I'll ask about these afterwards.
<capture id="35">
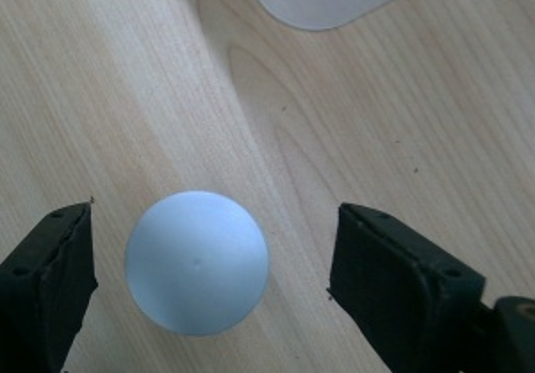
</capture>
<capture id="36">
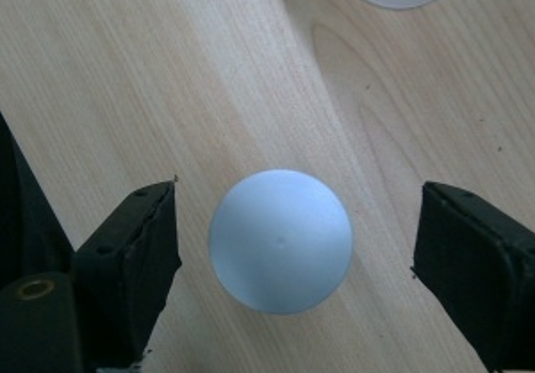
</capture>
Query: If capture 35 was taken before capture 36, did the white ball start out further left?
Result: yes
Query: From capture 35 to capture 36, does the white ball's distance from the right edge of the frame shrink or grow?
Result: shrink
